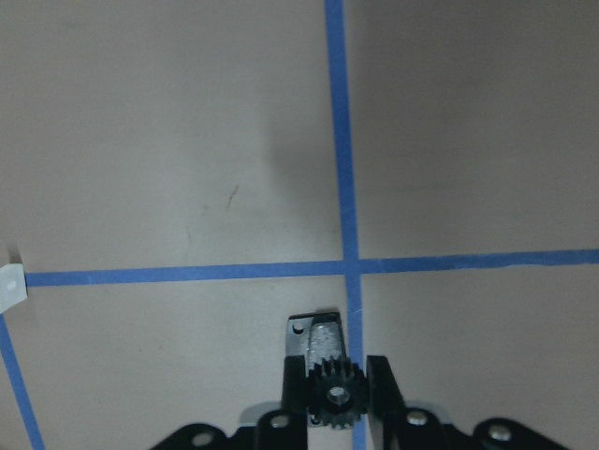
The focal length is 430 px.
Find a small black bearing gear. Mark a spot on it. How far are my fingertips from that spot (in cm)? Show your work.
Where the fingertips would meet: at (335, 382), depth: about 16.0 cm
Small black bearing gear: at (335, 380), depth: about 14.3 cm
Forward = object depth - fingertip depth = 14.3 - 16.0 = -1.7 cm
Right of the fingertips: about -0.1 cm
Down from the fingertips: about -0.7 cm
Straight-line distance = sqrt(forward^2 + right^2 + down^2) = sqrt((-1.7)^2 + (-0.1)^2 + (-0.7)^2) = 1.8 cm
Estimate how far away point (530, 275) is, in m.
0.277
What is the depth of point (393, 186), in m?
0.262
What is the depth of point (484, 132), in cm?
25.2
